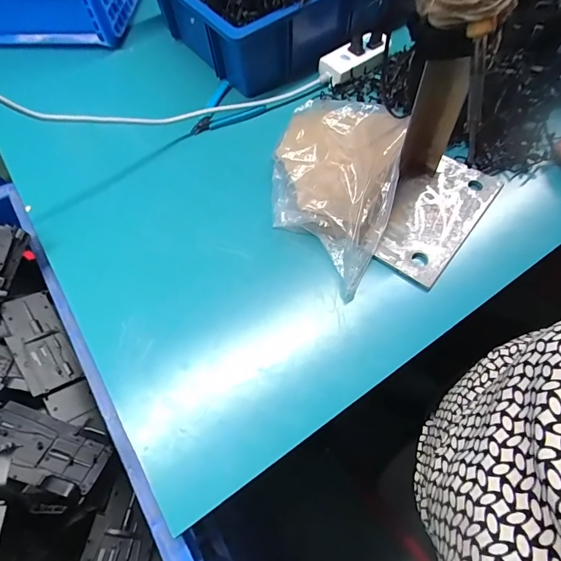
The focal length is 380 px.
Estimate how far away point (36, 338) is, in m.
0.46
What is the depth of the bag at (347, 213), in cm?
48.8
